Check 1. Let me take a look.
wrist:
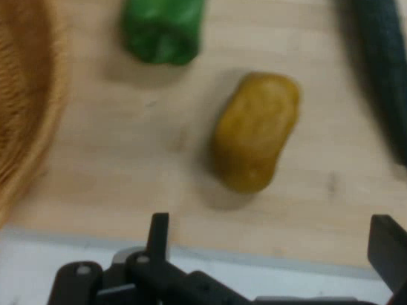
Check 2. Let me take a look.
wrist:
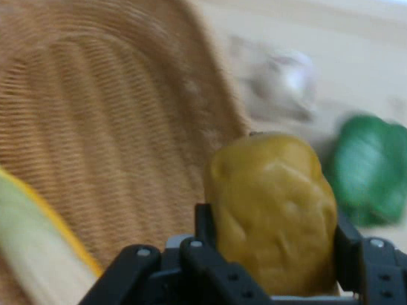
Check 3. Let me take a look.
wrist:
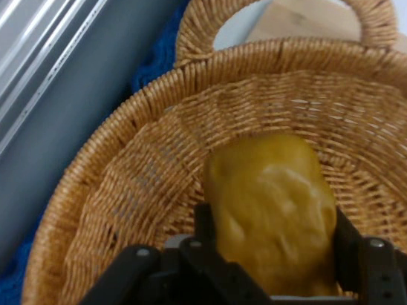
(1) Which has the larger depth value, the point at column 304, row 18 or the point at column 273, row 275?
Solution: The point at column 304, row 18.
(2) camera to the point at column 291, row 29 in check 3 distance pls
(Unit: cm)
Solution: 34.8 centimeters.
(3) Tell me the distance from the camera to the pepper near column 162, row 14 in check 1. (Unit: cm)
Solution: 30.8 centimeters.
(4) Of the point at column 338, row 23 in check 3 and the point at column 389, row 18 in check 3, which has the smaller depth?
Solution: The point at column 389, row 18 in check 3.
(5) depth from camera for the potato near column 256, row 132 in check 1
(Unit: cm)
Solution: 32.0 centimeters.
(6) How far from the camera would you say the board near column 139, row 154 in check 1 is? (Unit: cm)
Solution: 35.4 centimeters.
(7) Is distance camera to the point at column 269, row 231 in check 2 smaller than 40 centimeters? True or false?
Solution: True.
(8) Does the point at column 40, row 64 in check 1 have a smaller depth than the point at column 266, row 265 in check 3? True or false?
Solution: False.
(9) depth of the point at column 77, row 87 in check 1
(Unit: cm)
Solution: 36.1 centimeters.
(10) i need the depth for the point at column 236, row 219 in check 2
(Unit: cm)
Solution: 15.3 centimeters.
